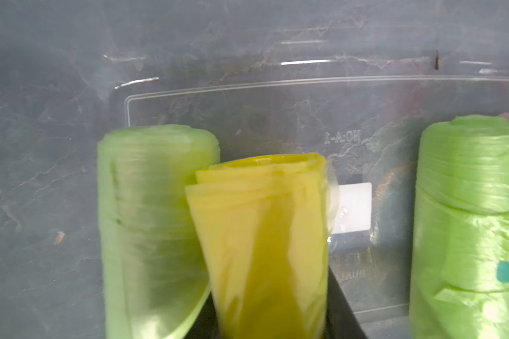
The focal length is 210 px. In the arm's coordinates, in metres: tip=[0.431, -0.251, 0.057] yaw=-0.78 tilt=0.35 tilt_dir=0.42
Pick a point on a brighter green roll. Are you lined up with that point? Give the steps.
Brighter green roll: pixel (483, 204)
Where the gripper would land: (265, 227)
Offset right in the image: about 0.098 m
Offset up in the image: about 0.027 m
Image right, in the arm's axes = (cos(yaw), sin(yaw)) = (cos(-0.78), sin(-0.78)) = (0.711, -0.703)
Image up, in the arm's axes = (-sin(yaw), cos(yaw)) = (0.703, 0.711)
Move = offset right * image right + offset up * image up = 0.098 * (0.711, -0.703) + 0.027 * (0.703, 0.711) = (0.089, -0.050) m
Goal = tip + move = (0.431, -0.251) + (0.089, -0.050) = (0.520, -0.301) m
Distance to move = sqrt(0.089^2 + (-0.050)^2) = 0.102 m
Lined up (within 0.02 m)? 0.102 >= 0.02, so no
